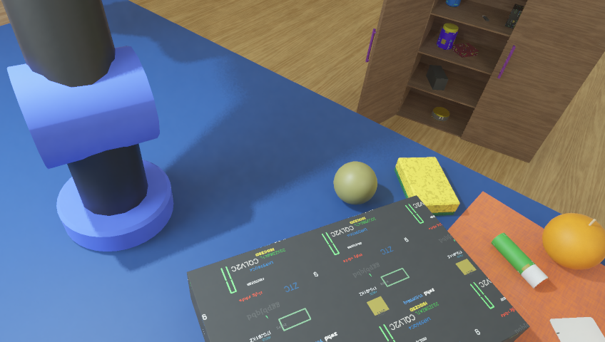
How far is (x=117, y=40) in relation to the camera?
31.13 inches

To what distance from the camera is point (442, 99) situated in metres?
2.25

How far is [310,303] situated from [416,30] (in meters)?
1.62

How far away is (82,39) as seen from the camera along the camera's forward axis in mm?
344

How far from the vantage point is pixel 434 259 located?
445 millimetres

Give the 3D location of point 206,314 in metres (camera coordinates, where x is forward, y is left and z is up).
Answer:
(0.375, 0.086, -0.129)

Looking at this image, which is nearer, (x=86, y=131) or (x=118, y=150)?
(x=86, y=131)

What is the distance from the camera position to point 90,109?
0.36 meters

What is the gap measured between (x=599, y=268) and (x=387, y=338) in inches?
13.13

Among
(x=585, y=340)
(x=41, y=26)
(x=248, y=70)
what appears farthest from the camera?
(x=248, y=70)

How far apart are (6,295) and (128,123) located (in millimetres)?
223

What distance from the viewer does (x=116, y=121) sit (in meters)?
0.38

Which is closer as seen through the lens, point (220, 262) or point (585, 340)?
point (220, 262)

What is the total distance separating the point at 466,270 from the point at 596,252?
170mm

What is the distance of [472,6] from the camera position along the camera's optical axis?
6.087 feet

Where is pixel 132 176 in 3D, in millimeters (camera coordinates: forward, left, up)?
(446, 181, -6)

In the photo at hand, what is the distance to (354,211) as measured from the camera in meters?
0.55
